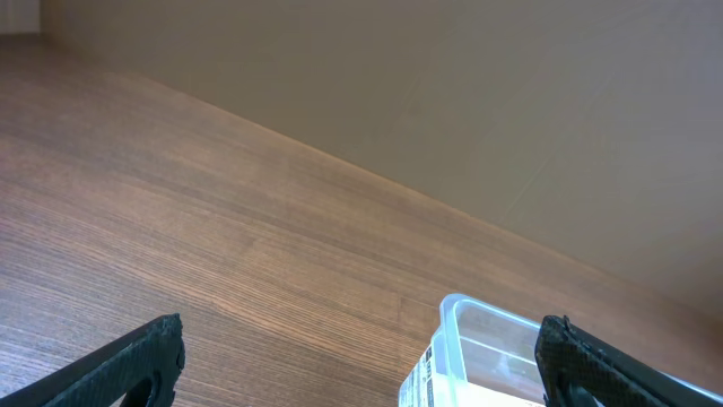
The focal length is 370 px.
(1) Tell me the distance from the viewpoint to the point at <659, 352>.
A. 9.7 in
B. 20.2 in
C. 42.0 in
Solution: B
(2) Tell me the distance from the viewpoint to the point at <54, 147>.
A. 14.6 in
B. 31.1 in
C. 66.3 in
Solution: A
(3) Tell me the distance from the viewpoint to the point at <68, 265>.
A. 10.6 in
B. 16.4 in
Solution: A
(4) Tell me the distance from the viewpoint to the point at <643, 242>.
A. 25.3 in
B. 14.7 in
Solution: A
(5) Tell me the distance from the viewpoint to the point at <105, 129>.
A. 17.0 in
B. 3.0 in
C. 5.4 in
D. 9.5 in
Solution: A
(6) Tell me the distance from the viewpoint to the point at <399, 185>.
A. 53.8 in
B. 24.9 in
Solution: B
